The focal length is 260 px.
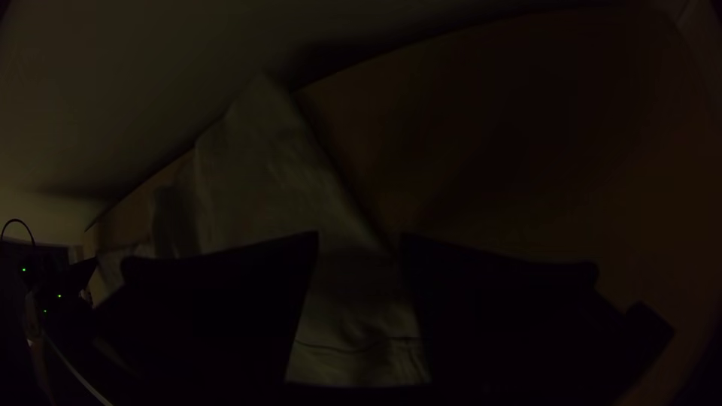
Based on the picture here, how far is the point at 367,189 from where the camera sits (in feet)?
0.41

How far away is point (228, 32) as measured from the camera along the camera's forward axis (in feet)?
0.41

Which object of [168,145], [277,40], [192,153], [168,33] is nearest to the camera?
[168,33]

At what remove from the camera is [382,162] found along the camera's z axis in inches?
4.92

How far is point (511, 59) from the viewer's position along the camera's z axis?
108mm

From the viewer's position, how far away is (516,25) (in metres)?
0.11

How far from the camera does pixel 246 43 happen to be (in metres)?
0.14

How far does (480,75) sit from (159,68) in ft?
0.65

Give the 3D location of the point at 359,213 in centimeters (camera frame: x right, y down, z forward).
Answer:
(0.0, 2.1, 12.5)

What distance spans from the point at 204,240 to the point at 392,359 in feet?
0.49

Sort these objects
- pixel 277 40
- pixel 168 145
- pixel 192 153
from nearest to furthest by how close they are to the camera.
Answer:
pixel 277 40 → pixel 192 153 → pixel 168 145

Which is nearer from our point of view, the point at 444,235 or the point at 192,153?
the point at 444,235

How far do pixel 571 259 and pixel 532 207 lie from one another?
0.118ft

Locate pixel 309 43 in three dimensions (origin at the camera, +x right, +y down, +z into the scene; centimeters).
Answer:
(-3.4, -8.6, 15.6)

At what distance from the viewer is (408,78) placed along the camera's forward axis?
0.13m

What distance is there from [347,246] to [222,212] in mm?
92

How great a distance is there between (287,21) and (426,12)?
3.54 inches

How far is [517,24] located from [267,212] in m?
0.18

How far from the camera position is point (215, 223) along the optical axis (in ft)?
0.51

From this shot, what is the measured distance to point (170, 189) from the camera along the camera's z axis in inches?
7.13

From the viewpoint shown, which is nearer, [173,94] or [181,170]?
[173,94]

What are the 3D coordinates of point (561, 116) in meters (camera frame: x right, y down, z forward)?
(0.100, -0.027, 0.097)

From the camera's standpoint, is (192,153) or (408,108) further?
(192,153)
